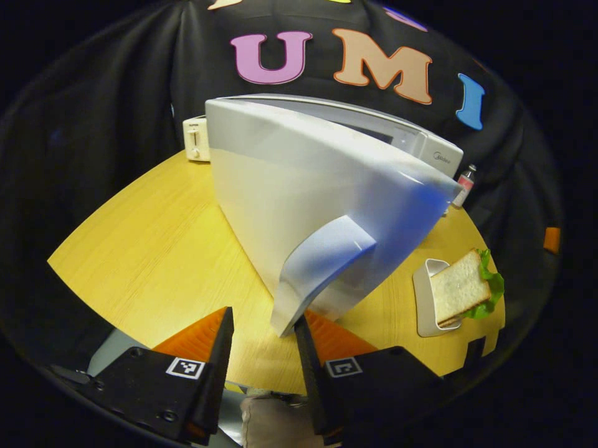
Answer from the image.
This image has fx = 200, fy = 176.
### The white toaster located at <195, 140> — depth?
~48.6cm

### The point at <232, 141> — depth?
~19.5cm

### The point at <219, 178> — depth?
~29.1cm

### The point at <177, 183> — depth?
~44.5cm

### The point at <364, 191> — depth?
~8.7cm

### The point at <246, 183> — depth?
~20.1cm

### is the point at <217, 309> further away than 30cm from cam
No

